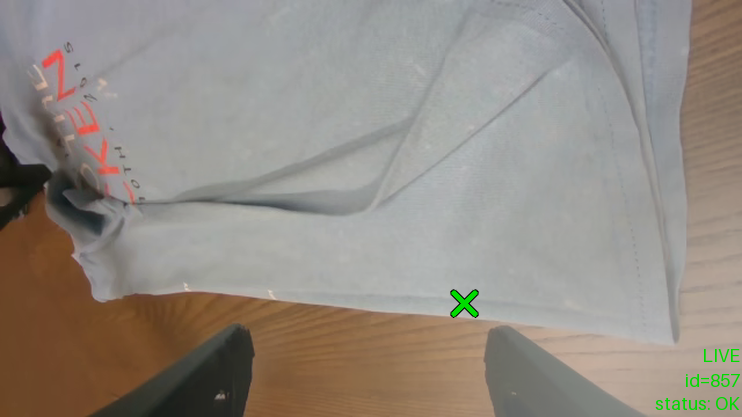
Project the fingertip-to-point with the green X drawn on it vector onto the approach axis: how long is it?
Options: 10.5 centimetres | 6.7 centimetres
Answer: 10.5 centimetres
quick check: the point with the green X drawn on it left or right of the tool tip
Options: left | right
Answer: right
